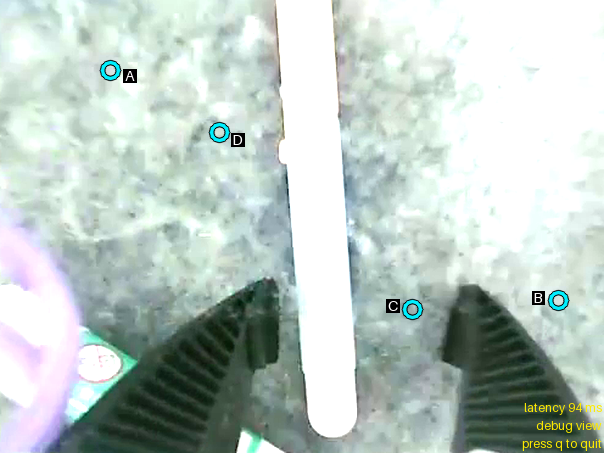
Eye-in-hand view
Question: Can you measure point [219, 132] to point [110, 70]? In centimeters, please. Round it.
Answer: 3 centimetres.

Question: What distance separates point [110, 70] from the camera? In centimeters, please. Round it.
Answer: 14 centimetres.

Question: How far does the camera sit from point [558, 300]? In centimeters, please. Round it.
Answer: 13 centimetres.

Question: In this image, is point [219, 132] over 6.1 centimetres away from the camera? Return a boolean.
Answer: True

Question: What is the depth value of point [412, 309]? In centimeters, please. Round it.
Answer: 13 centimetres.

